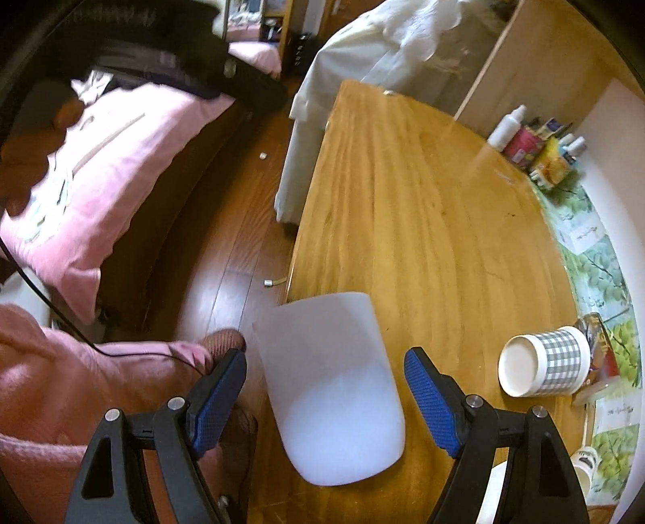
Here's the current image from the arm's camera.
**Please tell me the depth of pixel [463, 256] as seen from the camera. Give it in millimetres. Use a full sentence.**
The range from the camera to pixel [463, 256] is 220 mm.

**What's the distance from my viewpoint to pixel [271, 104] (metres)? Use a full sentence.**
From the viewpoint of this photo, pixel [271, 104] is 0.086 m away.

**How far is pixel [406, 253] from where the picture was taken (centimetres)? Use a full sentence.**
Pixel [406, 253] sits 20.5 cm from the camera.

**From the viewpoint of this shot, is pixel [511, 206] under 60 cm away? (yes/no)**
yes

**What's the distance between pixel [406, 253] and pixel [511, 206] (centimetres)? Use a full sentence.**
The distance separating pixel [406, 253] and pixel [511, 206] is roughly 25.7 cm.

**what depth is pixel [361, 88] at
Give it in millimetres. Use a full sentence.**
In camera coordinates, pixel [361, 88] has a depth of 361 mm.

